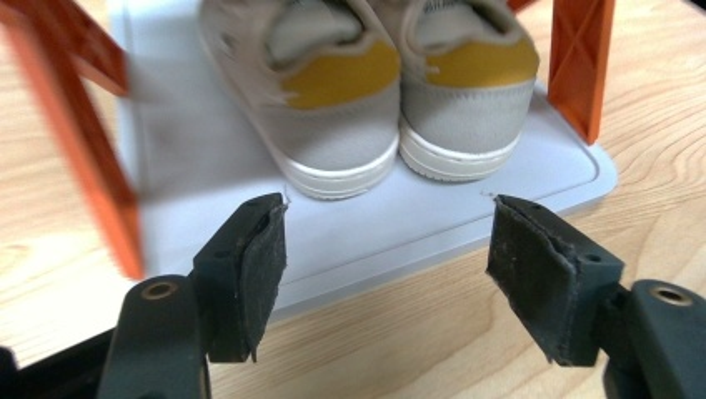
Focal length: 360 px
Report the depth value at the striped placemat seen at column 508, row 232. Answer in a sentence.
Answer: This photo doesn't show any striped placemat.
Which is farther out, the point at column 540, row 120 or the point at column 518, row 95? Answer in a sentence.
Answer: I'd go with the point at column 540, row 120.
is the point at column 462, row 107 nearer to camera compared to the orange post seen at column 576, row 62
Answer: yes
The point at column 405, row 192 vs the point at column 505, row 266: is the first one farther from the camera?
Answer: yes
